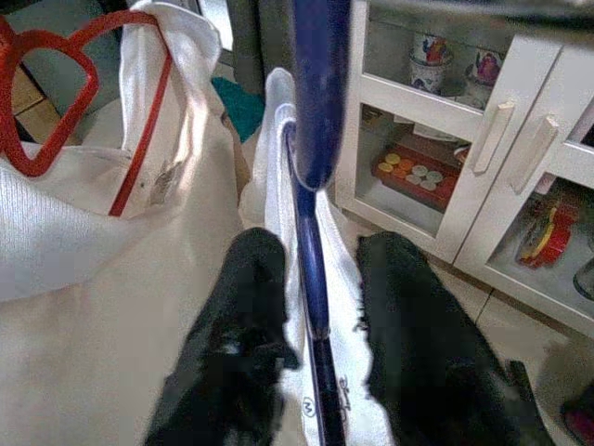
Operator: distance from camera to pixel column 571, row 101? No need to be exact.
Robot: 51 cm
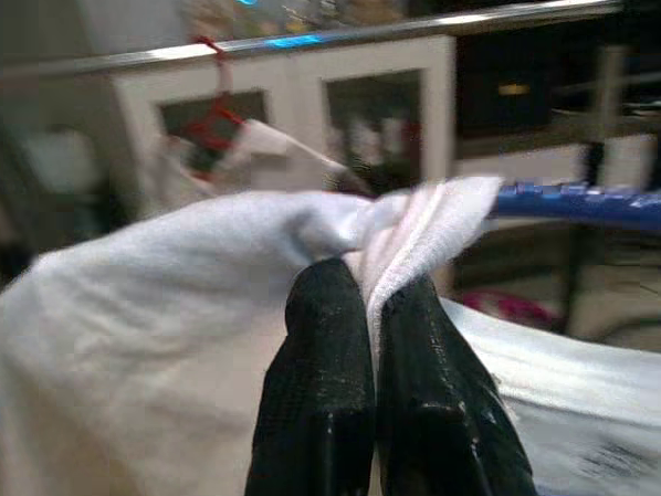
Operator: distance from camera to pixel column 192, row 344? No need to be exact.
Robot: 12 cm
